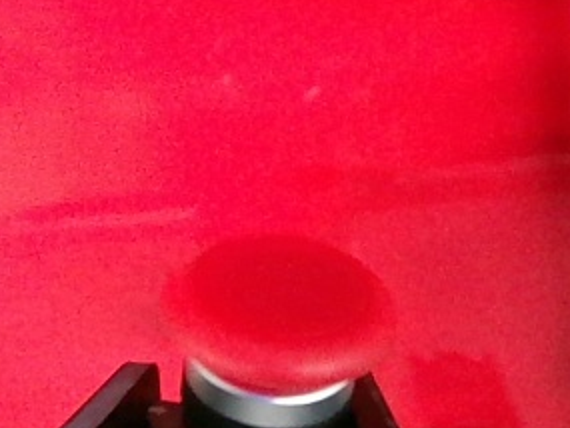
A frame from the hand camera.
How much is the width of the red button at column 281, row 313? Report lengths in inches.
~1.5 in
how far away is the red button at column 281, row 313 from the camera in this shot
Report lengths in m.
~0.131 m
